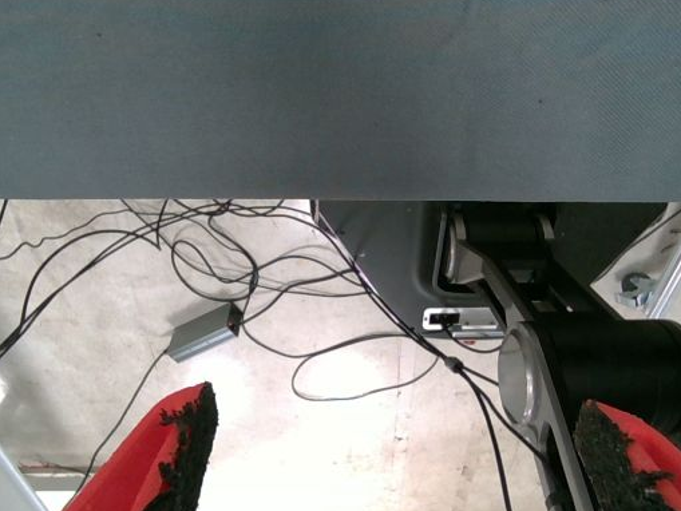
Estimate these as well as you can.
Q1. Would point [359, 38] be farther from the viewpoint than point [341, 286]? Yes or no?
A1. No.

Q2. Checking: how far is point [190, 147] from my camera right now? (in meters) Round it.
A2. 0.20

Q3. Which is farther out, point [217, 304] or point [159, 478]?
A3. point [217, 304]

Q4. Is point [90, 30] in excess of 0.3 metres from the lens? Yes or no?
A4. No.

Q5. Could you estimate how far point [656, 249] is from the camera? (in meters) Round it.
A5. 1.29

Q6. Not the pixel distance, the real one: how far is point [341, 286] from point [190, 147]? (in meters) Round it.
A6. 1.21

